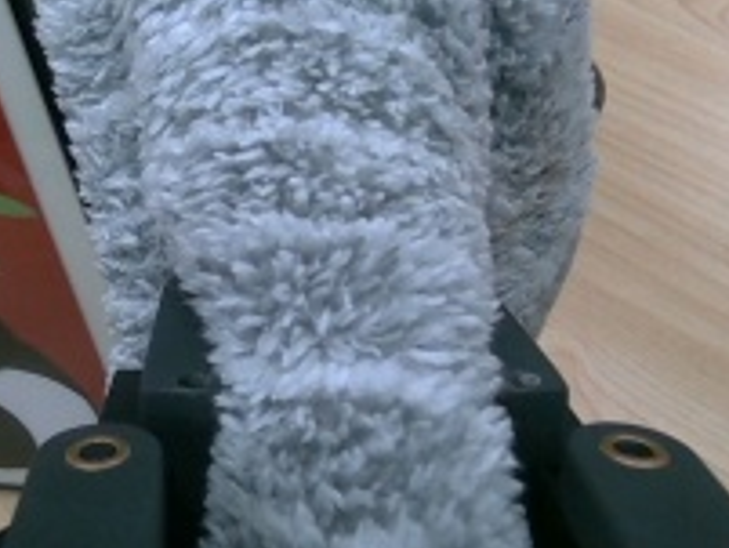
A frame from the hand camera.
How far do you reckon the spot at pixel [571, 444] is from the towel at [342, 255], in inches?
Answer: Around 1.1 in
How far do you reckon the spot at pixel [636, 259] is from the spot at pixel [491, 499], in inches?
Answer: Around 8.5 in
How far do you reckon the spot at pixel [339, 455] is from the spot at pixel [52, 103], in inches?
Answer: Around 3.9 in
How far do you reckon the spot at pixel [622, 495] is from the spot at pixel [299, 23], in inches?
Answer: Around 2.1 in
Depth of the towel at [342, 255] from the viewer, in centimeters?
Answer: Around 7.6 cm
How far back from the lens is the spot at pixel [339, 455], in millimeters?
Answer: Around 71 mm
